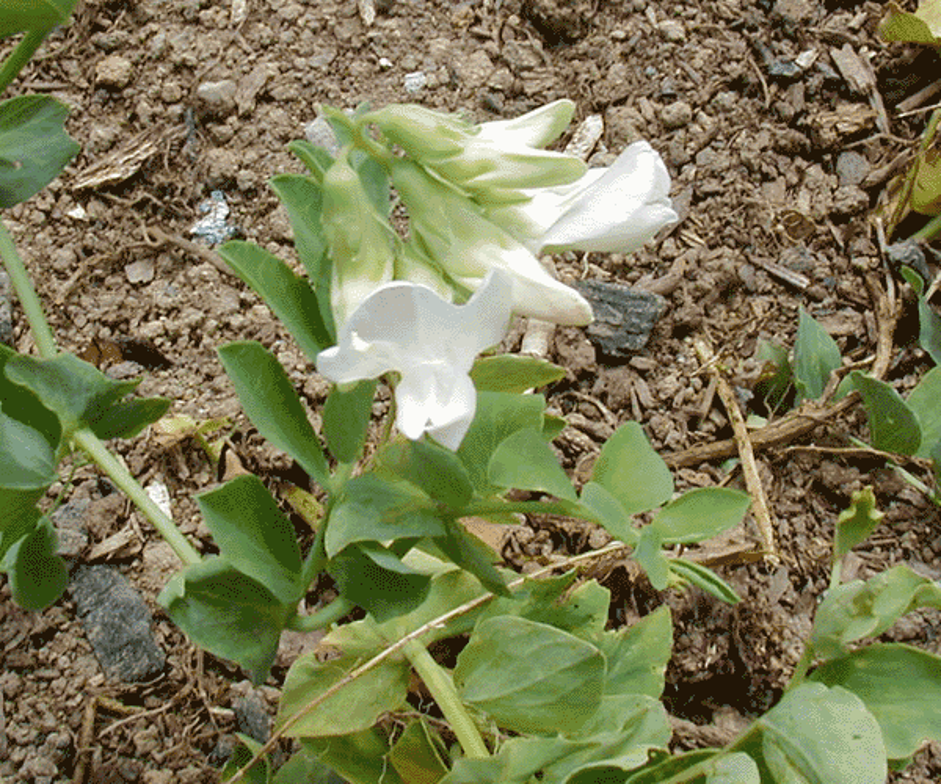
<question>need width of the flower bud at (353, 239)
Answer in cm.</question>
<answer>~1.1 centimeters</answer>
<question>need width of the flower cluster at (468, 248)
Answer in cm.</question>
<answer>~6.6 centimeters</answer>
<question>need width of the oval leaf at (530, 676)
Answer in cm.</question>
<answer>~2.5 centimeters</answer>
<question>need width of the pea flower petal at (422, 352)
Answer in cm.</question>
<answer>~2.9 centimeters</answer>
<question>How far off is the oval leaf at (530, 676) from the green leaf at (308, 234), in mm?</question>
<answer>~86 millimeters</answer>
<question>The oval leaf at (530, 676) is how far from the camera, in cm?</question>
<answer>~30.6 centimeters</answer>
